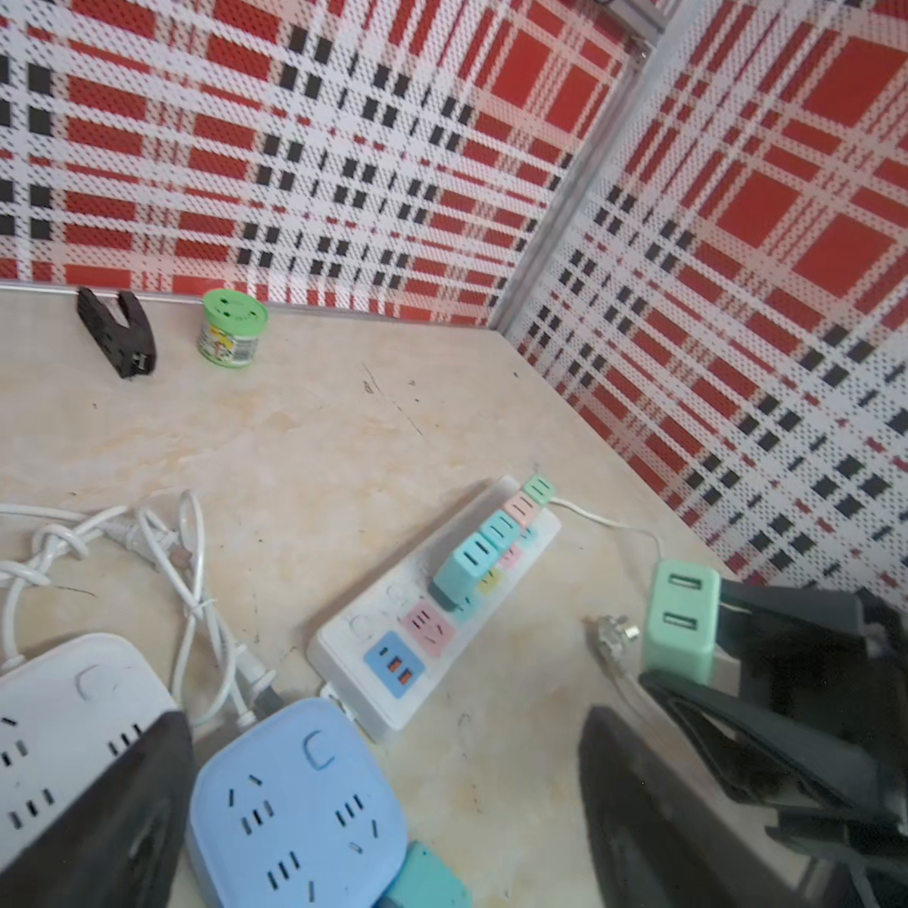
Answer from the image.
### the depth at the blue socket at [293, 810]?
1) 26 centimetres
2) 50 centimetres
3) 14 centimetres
1

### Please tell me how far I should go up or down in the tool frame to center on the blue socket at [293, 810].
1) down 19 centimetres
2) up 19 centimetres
1

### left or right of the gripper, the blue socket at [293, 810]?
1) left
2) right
1

